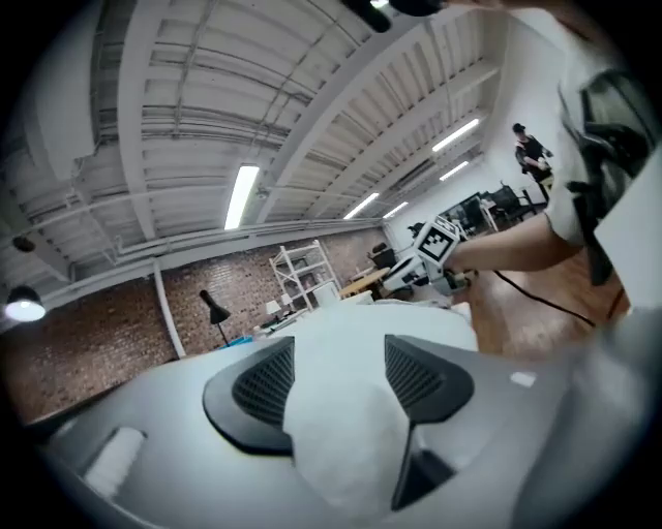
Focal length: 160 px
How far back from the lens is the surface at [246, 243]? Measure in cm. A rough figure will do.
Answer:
303 centimeters
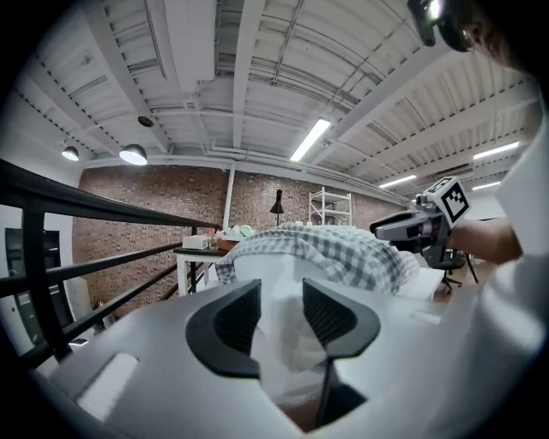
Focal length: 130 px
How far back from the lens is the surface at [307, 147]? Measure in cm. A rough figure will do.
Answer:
209 centimeters
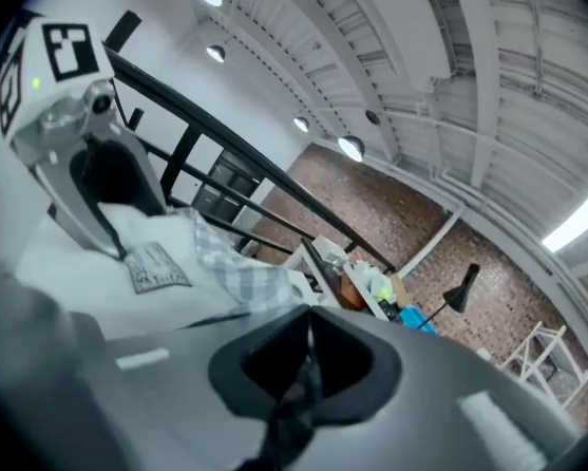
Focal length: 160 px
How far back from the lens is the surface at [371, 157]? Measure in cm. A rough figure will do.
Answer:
331 centimeters
